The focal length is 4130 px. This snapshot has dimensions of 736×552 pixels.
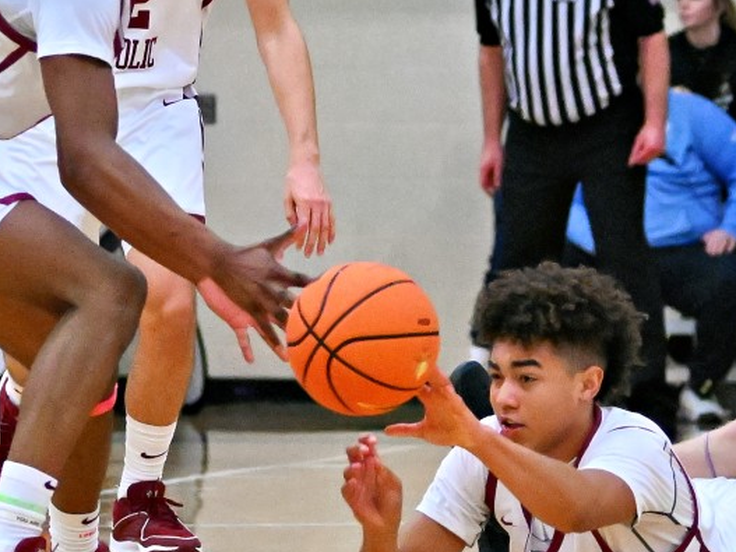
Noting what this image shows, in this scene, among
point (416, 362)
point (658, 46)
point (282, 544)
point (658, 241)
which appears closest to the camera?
point (416, 362)

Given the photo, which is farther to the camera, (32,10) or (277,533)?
(277,533)

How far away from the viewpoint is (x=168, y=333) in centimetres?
957

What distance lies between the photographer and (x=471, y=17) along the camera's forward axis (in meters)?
20.2

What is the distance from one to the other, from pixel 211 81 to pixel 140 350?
10.9 m

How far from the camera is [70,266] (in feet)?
23.1

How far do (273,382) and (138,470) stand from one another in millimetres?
10992

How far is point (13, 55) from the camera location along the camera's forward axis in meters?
7.28

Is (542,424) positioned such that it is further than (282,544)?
No

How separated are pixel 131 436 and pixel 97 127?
2887 millimetres

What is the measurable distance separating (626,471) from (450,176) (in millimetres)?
13647

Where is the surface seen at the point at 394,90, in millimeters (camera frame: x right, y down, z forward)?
(131, -918, 20431)

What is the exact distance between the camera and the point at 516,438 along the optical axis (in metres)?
7.07

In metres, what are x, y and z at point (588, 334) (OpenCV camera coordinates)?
(0.37, 0.10, 6.99)

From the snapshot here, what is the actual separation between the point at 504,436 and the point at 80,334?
736 millimetres

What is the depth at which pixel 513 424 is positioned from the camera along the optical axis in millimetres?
7040

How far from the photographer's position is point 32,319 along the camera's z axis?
24.4 ft

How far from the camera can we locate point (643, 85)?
50.6ft

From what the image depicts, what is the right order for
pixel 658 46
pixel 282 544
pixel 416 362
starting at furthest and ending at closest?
pixel 658 46, pixel 282 544, pixel 416 362

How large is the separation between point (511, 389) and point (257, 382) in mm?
13700

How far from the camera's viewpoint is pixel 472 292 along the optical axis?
2031cm

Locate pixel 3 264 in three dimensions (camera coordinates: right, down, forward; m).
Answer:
(-0.63, -0.02, 7.14)

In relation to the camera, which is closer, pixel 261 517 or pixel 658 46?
pixel 261 517
